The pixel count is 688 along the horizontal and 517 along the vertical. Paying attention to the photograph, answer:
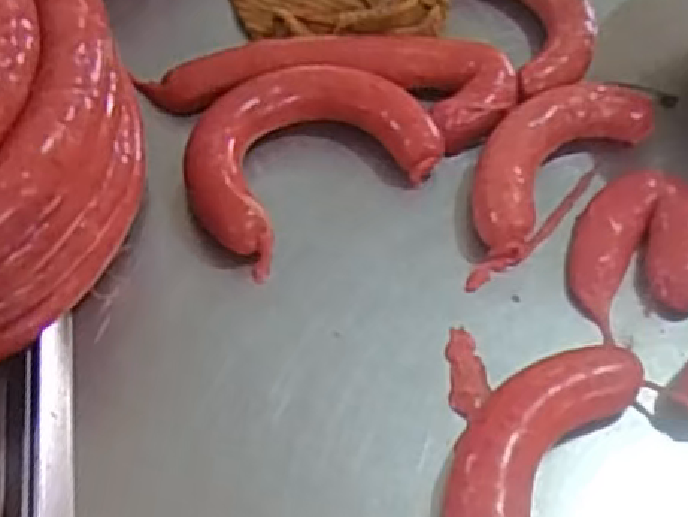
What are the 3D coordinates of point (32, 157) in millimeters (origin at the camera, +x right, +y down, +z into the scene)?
(-155, -50, 461)

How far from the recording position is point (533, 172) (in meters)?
0.62

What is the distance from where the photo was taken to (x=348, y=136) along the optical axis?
651 mm

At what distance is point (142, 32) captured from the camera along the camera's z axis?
0.71m

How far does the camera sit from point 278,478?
0.50 m

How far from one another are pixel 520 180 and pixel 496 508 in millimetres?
222

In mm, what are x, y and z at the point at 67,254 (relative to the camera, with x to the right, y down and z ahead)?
(-154, -2, 517)

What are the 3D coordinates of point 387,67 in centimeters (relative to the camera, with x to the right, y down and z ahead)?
(3.1, -13.5, 66.0)

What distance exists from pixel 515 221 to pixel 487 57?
0.14 meters

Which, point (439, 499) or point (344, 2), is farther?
point (344, 2)

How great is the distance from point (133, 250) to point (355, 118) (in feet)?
0.57

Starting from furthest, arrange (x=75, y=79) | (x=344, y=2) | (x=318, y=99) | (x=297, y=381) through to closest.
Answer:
(x=344, y=2) → (x=318, y=99) → (x=297, y=381) → (x=75, y=79)

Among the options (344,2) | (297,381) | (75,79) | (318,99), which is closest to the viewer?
(75,79)

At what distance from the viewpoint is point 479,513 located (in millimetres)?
477

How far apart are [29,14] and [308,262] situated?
0.22 m

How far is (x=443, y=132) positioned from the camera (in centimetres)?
64.1

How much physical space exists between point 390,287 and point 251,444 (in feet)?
0.45

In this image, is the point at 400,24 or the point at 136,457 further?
the point at 400,24

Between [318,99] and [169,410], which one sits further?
[318,99]

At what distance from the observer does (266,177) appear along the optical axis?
62.7 centimetres

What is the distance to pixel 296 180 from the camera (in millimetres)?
630

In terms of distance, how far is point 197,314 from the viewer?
22.30 inches

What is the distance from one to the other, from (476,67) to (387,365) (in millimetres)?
242
